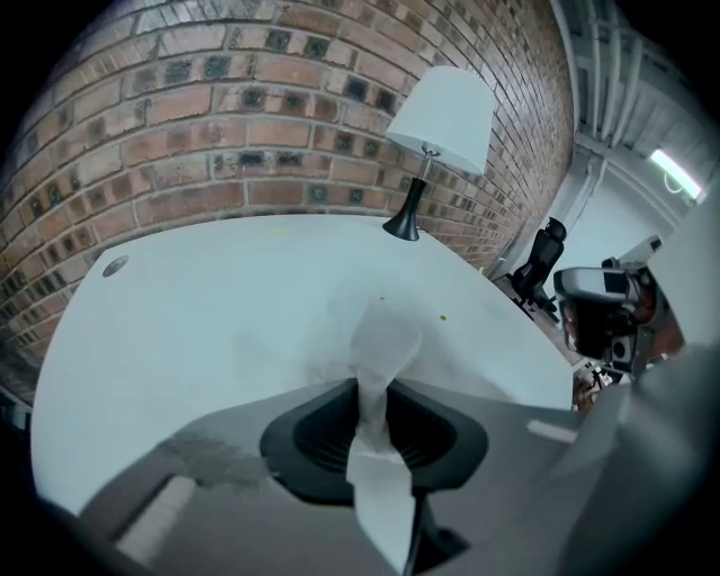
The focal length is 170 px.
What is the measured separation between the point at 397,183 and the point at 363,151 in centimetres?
14.3

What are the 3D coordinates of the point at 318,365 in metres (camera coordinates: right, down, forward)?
(-0.039, 0.060, 0.137)

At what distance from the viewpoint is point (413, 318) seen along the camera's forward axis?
0.204m

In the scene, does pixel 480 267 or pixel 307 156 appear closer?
pixel 307 156

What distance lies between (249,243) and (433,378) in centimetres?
31.2

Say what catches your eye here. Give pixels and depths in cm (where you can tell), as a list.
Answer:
- white table (214, 303): 14.8 cm
- tissue (385, 336)

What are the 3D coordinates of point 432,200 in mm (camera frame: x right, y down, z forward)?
(241, -336, 541)

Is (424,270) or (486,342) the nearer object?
(486,342)

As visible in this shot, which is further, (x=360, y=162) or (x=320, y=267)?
(x=360, y=162)

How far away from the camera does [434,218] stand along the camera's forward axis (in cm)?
61.3

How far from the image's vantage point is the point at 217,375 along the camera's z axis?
10.4 cm

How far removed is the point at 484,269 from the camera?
4.608 feet

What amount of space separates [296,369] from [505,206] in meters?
1.358

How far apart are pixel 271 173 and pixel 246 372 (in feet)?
1.164

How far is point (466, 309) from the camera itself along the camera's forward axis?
246mm

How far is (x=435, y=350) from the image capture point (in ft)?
0.582

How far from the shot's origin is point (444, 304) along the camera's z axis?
242 millimetres

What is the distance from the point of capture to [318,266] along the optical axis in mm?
234
